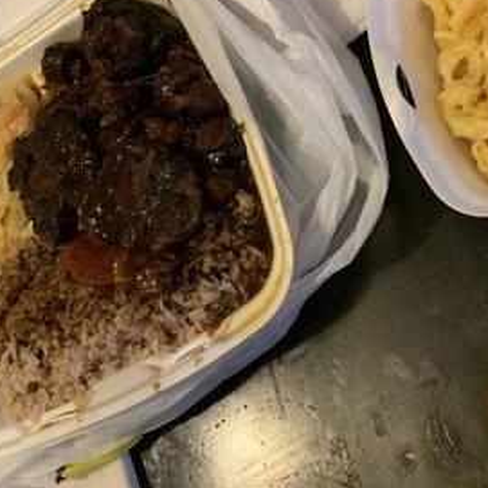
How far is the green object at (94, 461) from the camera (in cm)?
46.1
